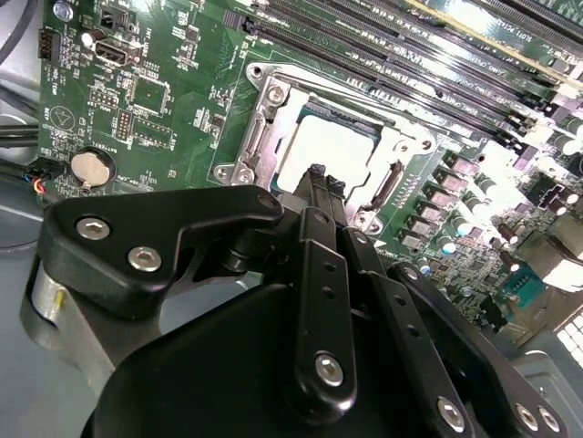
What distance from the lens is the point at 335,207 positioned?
14.0 cm

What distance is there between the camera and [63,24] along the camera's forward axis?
161 millimetres

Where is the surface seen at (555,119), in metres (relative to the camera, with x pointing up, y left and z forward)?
(0.045, -0.121, 0.163)

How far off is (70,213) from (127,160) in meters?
0.134

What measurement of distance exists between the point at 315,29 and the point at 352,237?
3.77 inches

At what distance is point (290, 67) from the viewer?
168 millimetres

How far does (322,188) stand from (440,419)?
10.1 centimetres

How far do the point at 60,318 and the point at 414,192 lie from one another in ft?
0.585

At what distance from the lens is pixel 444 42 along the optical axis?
16.0 centimetres

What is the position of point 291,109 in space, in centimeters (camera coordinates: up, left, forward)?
(5.1, -0.1, 17.2)

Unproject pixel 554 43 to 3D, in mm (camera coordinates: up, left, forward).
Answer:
(78, -118, 160)

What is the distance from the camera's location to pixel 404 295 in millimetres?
96

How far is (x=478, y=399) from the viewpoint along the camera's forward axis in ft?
0.281

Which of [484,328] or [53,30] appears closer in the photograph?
[53,30]

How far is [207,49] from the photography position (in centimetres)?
16.6

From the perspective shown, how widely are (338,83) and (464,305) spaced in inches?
6.92

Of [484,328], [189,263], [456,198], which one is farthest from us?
[484,328]

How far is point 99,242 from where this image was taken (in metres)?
0.069

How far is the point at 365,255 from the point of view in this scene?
116 millimetres

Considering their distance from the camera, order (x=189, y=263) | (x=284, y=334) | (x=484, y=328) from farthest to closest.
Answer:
(x=484, y=328)
(x=189, y=263)
(x=284, y=334)

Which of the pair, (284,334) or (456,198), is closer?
(284,334)

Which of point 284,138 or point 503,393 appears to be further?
point 284,138

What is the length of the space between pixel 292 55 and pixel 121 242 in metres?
0.127
